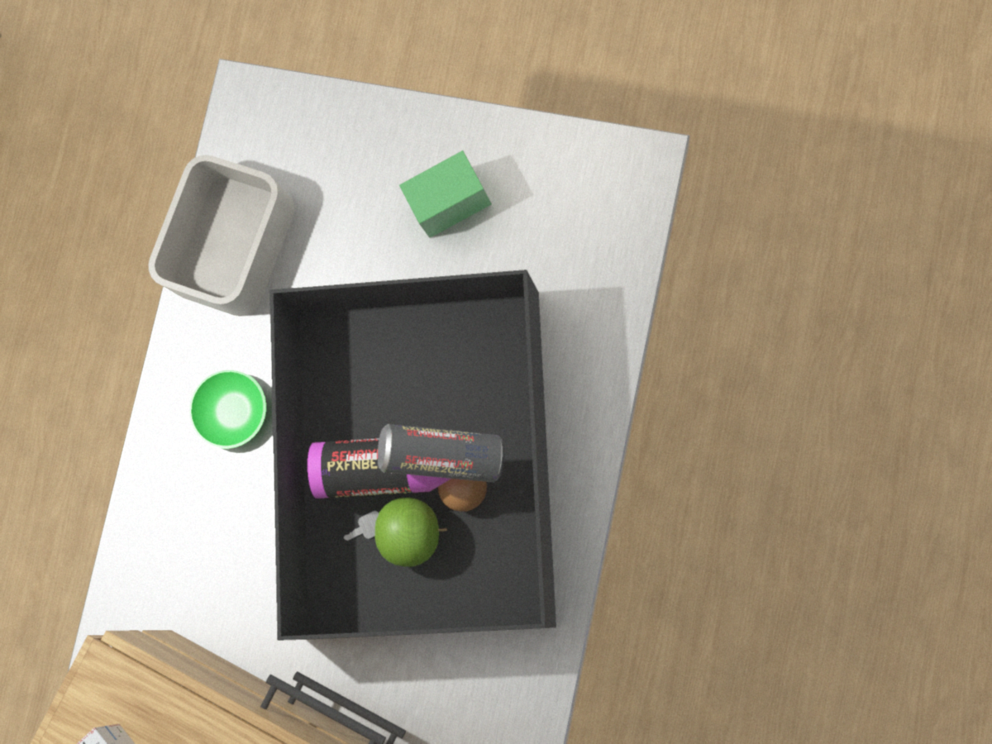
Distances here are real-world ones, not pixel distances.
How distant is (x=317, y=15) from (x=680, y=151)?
1255 mm

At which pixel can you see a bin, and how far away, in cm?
[221,236], 192.4 cm

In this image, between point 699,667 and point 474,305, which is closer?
point 474,305

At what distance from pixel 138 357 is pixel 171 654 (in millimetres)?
1237

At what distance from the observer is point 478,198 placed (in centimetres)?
184.0

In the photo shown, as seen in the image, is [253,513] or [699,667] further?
[699,667]

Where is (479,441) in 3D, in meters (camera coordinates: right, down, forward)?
(-0.019, 0.077, 1.702)

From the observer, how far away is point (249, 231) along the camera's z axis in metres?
1.920

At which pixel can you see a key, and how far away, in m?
(364, 527), 1.835 m

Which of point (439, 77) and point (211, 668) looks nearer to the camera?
point (211, 668)

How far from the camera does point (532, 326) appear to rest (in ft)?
5.782

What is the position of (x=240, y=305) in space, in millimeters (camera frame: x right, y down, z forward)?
(-309, -80, 1860)

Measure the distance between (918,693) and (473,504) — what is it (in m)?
1.129

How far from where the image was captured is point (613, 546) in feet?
8.759

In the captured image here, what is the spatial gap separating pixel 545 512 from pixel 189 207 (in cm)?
58.3

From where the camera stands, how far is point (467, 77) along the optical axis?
2.846 metres

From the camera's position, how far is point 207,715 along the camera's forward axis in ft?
5.267

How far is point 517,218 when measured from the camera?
1877mm

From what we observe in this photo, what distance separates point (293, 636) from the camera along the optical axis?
1.711 m
